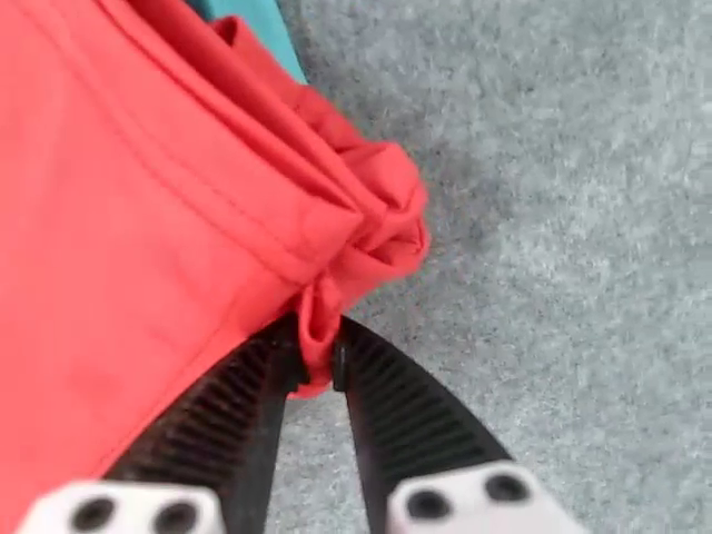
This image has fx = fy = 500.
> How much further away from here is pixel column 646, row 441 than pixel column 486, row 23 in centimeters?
5.0
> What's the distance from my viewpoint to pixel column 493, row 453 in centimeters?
8.6
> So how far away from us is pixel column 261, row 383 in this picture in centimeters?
10.6
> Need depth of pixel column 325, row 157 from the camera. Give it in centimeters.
12.7
